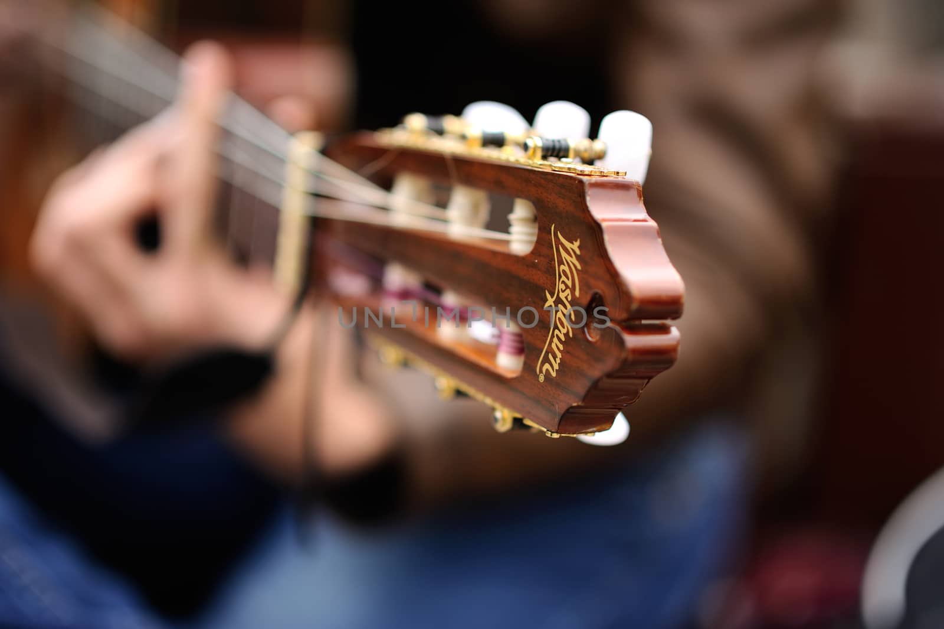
[INFO] width of the tuning peg @ 627,143: 1.2 centimetres.
